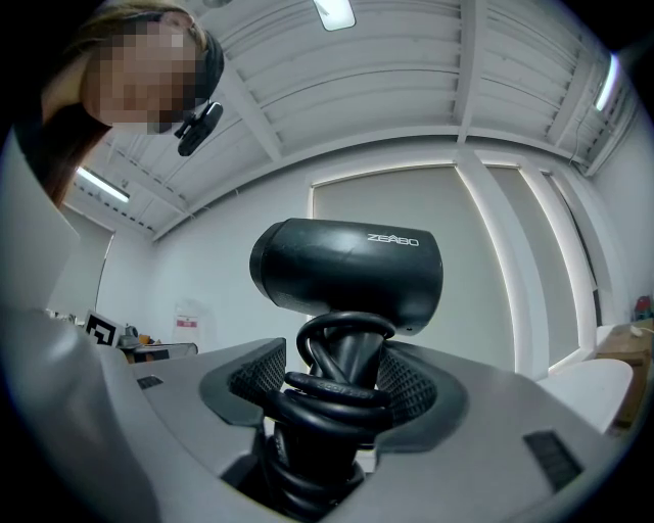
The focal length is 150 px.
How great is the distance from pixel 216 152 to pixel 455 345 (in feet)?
9.70

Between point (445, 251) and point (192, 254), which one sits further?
point (192, 254)

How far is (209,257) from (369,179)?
2.03 m

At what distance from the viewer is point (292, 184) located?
156.6 cm

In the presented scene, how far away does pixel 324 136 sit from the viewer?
140.1 cm

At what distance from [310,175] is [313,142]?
369mm

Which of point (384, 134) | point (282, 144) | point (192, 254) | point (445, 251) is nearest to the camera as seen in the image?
point (445, 251)

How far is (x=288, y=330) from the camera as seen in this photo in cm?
109.1

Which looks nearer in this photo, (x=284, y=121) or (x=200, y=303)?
(x=284, y=121)

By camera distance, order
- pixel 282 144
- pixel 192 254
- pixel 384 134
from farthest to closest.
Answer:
pixel 192 254 > pixel 282 144 > pixel 384 134

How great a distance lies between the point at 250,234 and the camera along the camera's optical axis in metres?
1.49

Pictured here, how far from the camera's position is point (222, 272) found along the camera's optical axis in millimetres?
1442

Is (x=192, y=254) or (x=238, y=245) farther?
(x=192, y=254)

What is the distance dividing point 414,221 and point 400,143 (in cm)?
96.2

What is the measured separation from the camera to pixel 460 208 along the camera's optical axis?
115.9 centimetres

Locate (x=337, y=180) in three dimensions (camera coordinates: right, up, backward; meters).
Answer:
(0.100, 0.897, -1.591)

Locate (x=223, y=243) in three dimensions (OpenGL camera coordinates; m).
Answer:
(-1.217, 0.204, -1.579)

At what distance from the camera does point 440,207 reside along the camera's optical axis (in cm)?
121.4

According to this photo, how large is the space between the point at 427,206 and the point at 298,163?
58.48 inches

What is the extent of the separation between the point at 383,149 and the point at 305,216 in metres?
1.13

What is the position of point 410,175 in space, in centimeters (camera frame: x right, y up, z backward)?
(87.2, 92.3, -141.7)

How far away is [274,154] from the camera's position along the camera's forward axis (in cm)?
139.5

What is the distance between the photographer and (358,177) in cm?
155.7
